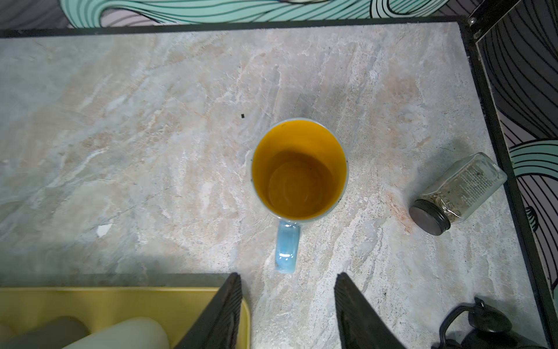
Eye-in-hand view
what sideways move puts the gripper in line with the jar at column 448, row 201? Maybe 7.4 in right.
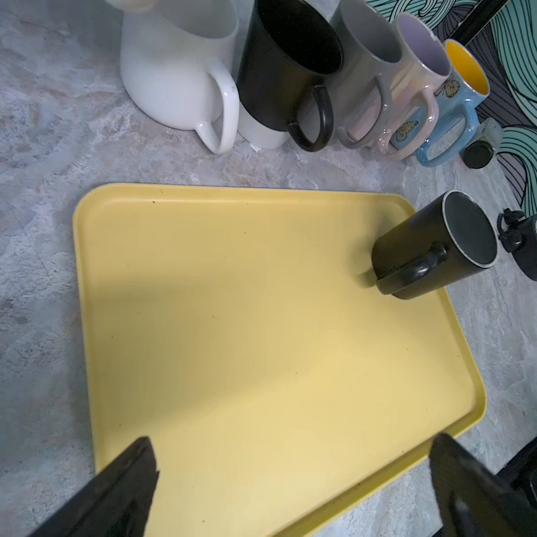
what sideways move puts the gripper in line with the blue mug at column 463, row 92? Maybe 8.5 in right.
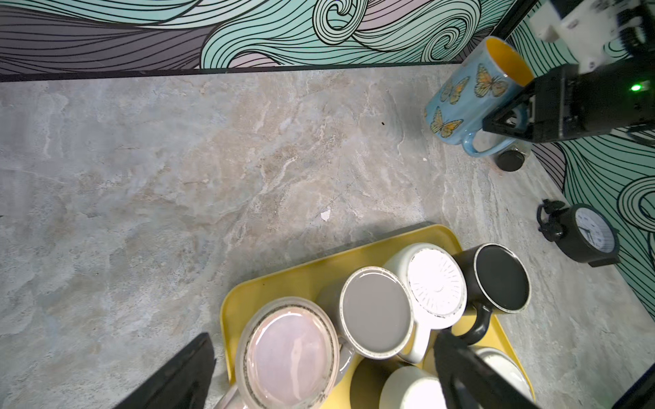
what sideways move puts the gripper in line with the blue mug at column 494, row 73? Maybe 8.3 in right.
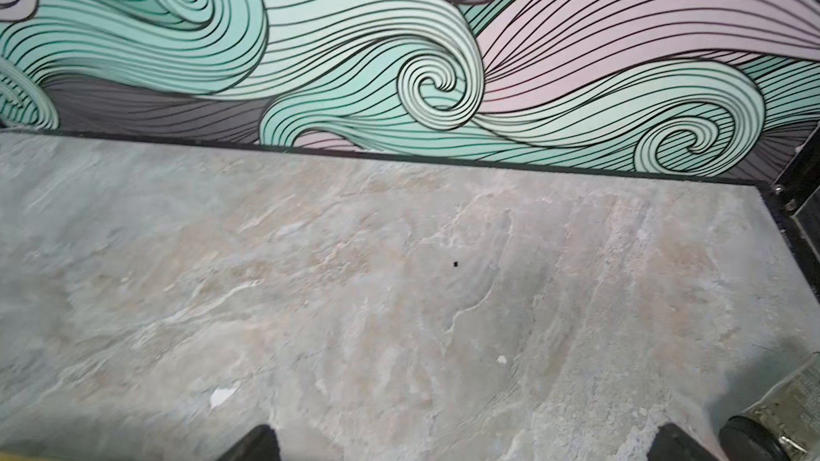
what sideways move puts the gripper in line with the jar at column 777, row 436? Maybe 8.8 in right.
